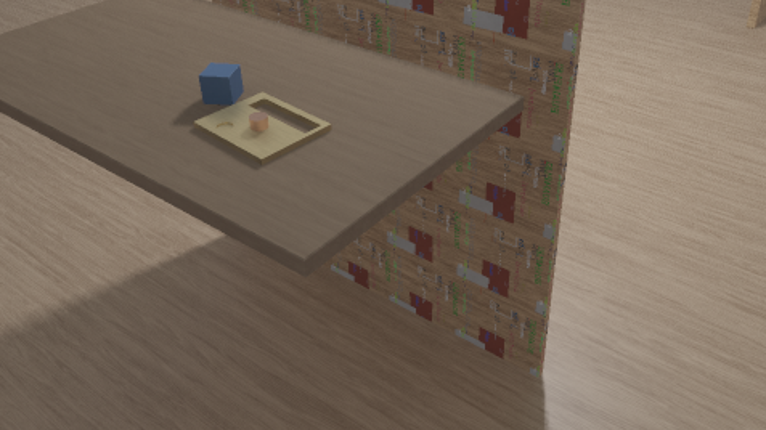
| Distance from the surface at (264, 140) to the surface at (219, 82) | 17.0 cm |
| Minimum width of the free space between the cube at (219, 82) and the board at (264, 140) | 1.3 cm |
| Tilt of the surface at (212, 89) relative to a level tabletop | 90 deg |
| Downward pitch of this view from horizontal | 36 deg |
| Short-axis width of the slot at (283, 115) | 3.4 cm |
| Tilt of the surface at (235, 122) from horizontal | 3 deg |
